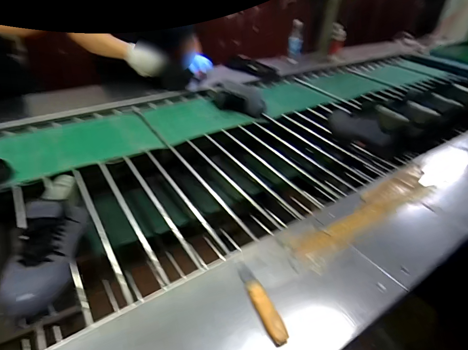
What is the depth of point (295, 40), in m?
1.612
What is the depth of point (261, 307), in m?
0.515
